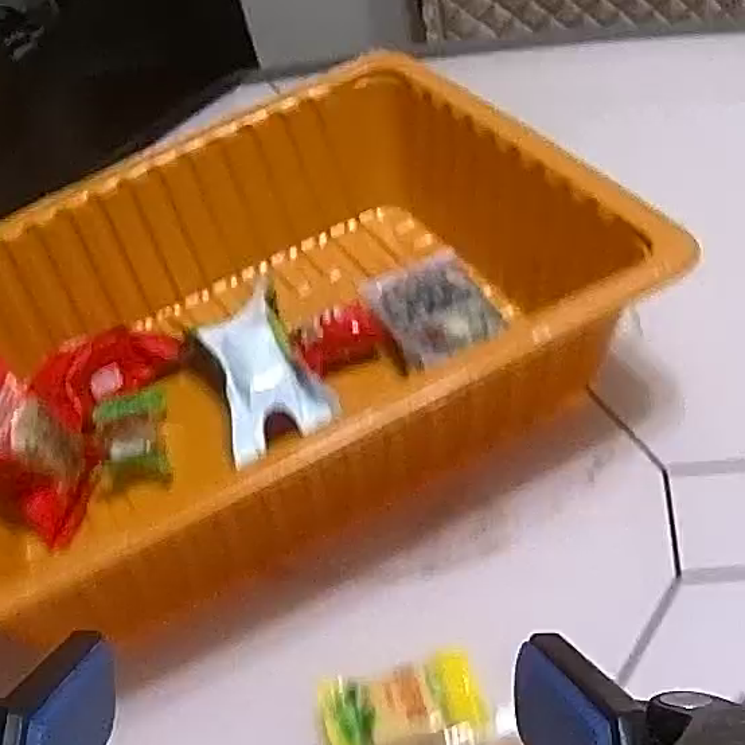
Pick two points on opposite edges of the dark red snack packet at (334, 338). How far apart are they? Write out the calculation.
Real size ~ 3.4 cm
Edges: (299, 353), (379, 321)
Apparent size = sqrt((379 - 299)**2 + (353 - 321)**2) = 86 px
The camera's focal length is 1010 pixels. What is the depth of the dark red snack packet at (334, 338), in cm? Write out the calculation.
Depth = focal length * real size / apparent size = 1010 * 3.4 / 86 = 39.9 cm
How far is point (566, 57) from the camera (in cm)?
56.1
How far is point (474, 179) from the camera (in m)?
0.41
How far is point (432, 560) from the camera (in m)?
0.33
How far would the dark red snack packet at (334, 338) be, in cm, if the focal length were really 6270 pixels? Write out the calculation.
Depth = focal length * real size / apparent size = 6270 * 3.4 / 86 = 247.9 cm
